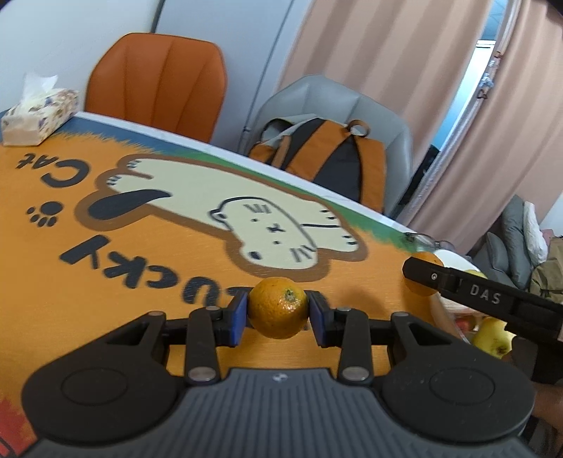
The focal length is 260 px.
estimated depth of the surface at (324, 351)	19.4 cm
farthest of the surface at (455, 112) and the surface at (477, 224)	the surface at (477, 224)
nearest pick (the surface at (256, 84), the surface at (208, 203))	the surface at (208, 203)
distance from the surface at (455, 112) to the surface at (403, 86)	42.2 cm
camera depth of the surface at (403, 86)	112.5 cm
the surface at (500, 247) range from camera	144.7 cm
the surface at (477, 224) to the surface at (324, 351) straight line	198.4 cm
